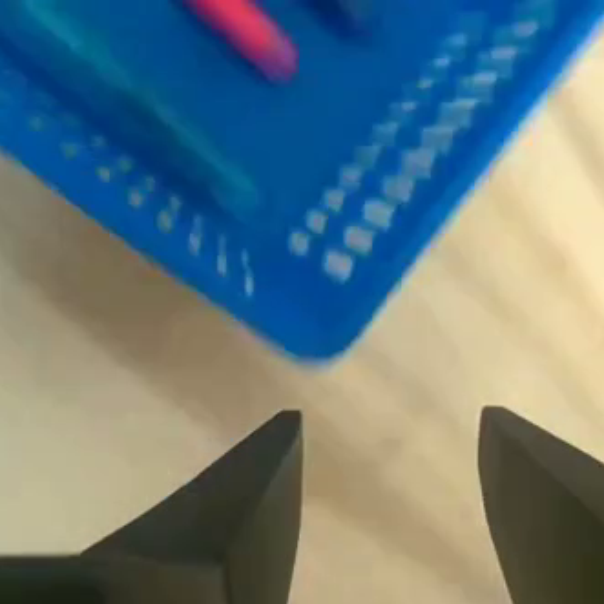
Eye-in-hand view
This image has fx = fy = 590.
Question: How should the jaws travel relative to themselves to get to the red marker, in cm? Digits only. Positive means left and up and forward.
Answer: 3.3, 7.3, 6.6

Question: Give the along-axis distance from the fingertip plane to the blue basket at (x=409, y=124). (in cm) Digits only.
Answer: 6.4

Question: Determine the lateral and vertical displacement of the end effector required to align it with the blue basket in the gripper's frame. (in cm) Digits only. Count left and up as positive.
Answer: -0.8, 5.2

